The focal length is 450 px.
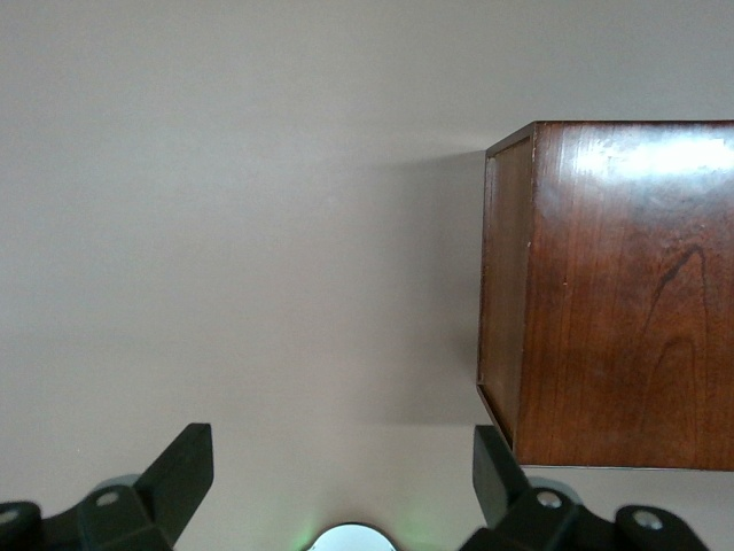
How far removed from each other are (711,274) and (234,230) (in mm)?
573

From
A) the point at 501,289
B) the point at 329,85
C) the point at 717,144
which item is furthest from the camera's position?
the point at 329,85

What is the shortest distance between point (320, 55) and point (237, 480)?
651 mm

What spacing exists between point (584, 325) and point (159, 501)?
41.3cm

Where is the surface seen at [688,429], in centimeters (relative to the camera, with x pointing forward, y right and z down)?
(44.2, 31.9, 15.0)

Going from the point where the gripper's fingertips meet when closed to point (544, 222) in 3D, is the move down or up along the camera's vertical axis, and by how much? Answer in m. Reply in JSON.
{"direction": "up", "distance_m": 0.117}

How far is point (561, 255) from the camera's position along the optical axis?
423mm

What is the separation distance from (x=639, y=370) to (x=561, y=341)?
83 millimetres

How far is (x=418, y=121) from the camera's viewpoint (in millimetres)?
611

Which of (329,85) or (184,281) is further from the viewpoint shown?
(184,281)

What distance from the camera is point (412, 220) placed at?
24.89 inches

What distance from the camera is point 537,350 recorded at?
1.439 ft

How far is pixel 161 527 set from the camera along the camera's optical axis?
0.11 m

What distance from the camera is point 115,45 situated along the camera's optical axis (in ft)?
2.01

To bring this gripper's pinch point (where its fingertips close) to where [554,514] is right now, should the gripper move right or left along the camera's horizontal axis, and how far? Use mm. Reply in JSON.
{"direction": "right", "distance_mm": 52}

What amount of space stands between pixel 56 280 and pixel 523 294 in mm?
668

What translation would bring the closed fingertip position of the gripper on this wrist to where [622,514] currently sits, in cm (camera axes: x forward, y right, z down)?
(-6.6, 6.6, -1.0)

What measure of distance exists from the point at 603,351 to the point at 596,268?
0.08 metres

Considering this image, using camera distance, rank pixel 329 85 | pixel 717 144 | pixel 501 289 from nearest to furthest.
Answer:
pixel 717 144 < pixel 501 289 < pixel 329 85

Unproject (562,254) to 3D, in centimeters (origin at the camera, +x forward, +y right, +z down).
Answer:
(42.3, 18.3, -2.5)

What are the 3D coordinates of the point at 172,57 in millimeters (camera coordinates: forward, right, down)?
(611, -275, -308)

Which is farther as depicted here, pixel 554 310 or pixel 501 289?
pixel 501 289

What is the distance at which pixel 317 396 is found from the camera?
2.231 feet

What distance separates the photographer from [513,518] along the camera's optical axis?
0.10 meters

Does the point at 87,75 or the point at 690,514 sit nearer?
the point at 87,75

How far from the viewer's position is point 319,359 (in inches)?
26.40

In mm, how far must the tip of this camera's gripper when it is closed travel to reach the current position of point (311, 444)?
569
